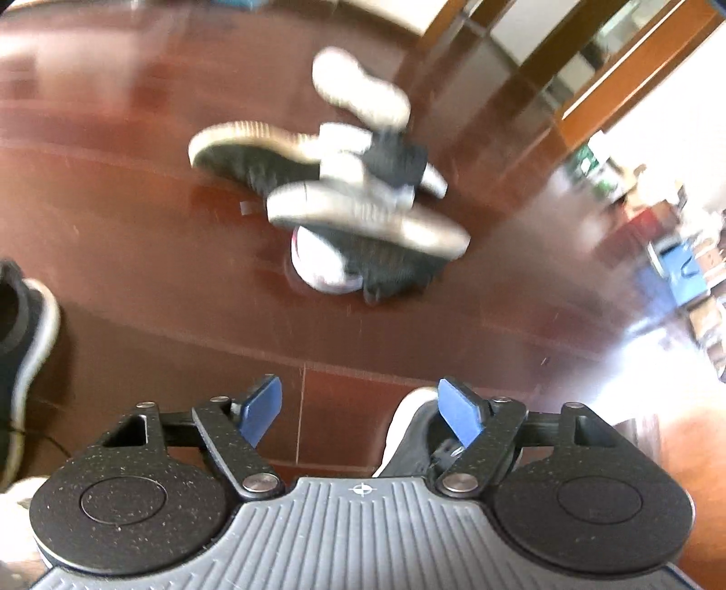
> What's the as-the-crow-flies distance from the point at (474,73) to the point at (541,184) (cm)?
82.5 cm.
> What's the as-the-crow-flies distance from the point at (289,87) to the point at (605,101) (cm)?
186.7 cm.
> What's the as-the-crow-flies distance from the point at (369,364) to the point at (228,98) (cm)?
57.2 cm.
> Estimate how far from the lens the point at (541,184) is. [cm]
101.6 cm.
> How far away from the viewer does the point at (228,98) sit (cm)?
55.2 cm.
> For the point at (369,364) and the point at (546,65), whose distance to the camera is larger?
The point at (546,65).
